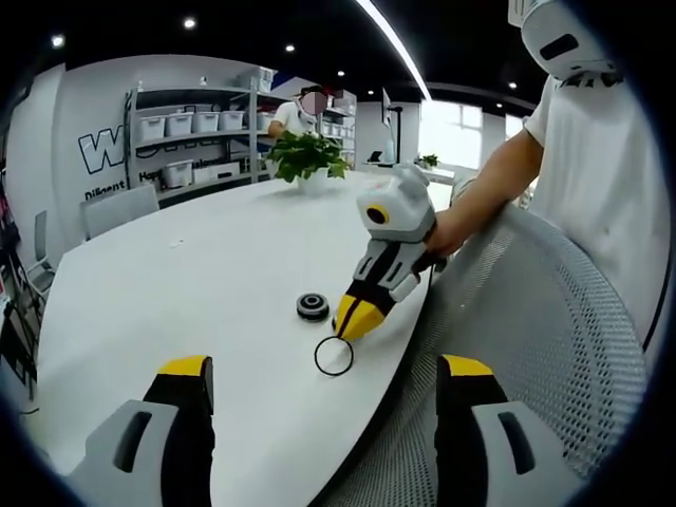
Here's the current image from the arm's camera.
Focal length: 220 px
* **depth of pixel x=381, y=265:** 262 mm
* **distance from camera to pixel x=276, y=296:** 332 mm
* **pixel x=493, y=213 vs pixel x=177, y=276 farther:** Pixel x=177, y=276
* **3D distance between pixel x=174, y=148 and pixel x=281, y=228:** 2494 mm
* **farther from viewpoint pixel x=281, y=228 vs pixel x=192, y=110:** Pixel x=192, y=110
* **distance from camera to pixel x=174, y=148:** 1910 mm
